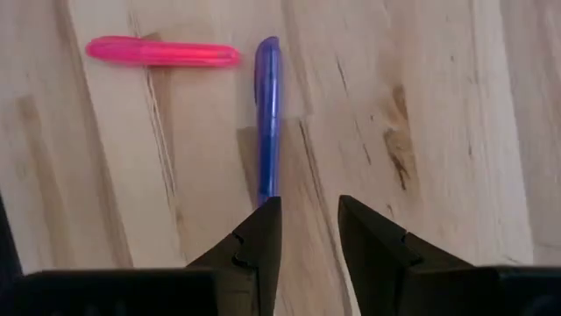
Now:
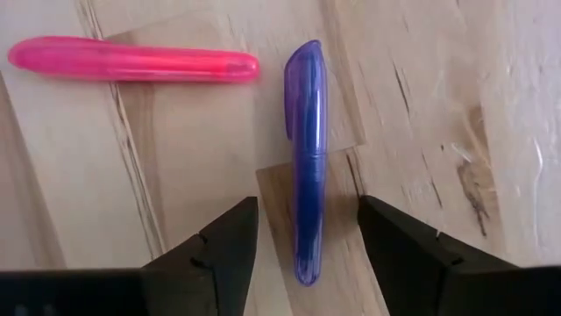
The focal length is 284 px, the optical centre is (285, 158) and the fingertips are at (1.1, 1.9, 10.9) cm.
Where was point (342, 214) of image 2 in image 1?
[295, 166]
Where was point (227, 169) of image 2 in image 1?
[217, 128]
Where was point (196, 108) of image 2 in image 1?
[197, 84]
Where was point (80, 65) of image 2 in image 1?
[126, 54]
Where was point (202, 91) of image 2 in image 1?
[201, 72]
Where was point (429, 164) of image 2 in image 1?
[361, 130]
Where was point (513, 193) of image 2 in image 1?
[428, 157]
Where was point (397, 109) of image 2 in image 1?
[337, 87]
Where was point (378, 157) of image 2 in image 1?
[322, 123]
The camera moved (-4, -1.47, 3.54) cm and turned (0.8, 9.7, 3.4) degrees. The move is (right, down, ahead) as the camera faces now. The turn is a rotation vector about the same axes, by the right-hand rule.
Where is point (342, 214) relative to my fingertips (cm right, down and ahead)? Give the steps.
In image 1: (295, 166)
Lens distortion: small
With the camera's turn undone = (295, 166) rotated by (-0.8, -9.7, -3.4) degrees = (247, 171)
Disparity in x = 247 − 342 = -95 px
Pixels from centre = 247 − 285 = -38 px
Depth = (focal length × move right − pixels from centre × move ahead) / disparity = (284 × (-4) − (-38) × 3.54) / (-95) = (-1136 − (-134.52)) / (-95) = -1001.48 / (-95) = 10.5 cm
Right of the camera = (x − centre x) × depth / focal length = (342 − 285) × 10.5 / 284 = 2.1 cm
Down from the camera = (y − centre y) × depth / focal length = (214 − 158) × 10.5 / 284 = 2.1 cm
Offset = (right, down, depth) − fingertips = (2.1, 2.1, 10.5) − (1.1, 1.9, 10.9) = (1.0, 0.2, -0.4) cm
Between the fingers? yes
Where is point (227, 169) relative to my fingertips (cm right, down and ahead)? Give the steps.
In image 1: (217, 128)
Lens distortion: small
With the camera's turn undone = (217, 128) rotated by (-0.8, -9.7, -3.4) degrees = (162, 136)
Disparity in x = 162 − 227 = -65 px
Pixels from centre = 162 − 285 = -123 px
Depth = (focal length × move right − pixels from centre × move ahead) / disparity = (284 × (-4) − (-123) × 3.54) / (-65) = (-1136 − (-435.42)) / (-65) = -700.58 / (-65) = 10.8 cm
Right of the camera = (x − centre x) × depth / focal length = (227 − 285) × 10.8 / 284 = -2.2 cm
Down from the camera = (y − centre y) × depth / focal length = (169 − 158) × 10.8 / 284 = 0.4 cm
Offset = (right, down, depth) − fingertips = (-2.2, 0.4, 10.8) − (1.1, 1.9, 10.9) = (-3.3, -1.5, -0.1) cm
Between the fingers? maybe
